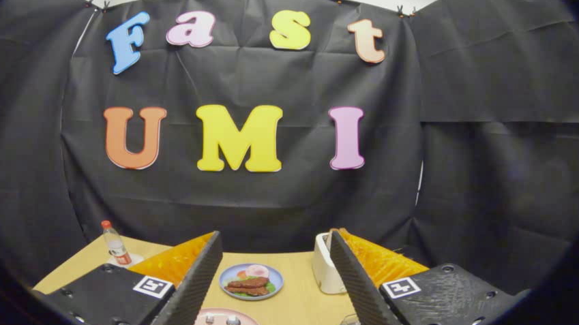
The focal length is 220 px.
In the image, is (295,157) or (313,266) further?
(295,157)

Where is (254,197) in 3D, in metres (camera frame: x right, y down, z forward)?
(-0.144, 0.169, 0.907)

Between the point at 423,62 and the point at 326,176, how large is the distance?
2.708 ft

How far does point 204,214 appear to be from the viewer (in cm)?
87.4

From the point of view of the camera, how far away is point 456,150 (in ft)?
2.420

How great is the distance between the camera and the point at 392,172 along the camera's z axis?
96.7 centimetres

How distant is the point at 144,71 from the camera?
29.79 inches

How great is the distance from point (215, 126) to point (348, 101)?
1.914 feet

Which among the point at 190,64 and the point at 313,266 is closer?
the point at 313,266

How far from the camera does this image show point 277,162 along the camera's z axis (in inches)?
35.62

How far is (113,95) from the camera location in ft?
2.422

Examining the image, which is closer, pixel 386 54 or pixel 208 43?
pixel 208 43

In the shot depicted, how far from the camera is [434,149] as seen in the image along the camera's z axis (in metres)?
0.868

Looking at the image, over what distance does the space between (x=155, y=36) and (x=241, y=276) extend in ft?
4.041

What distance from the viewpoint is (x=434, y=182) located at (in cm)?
87.1

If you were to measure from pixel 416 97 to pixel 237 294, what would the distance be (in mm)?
1186

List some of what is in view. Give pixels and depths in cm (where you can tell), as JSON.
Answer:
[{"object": "light wooden table", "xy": [299, 304]}, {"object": "white container", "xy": [325, 270], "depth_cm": 56.0}, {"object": "white coaster", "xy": [134, 260]}]

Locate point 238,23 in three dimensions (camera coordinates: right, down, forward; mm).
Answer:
(-234, -719, 788)
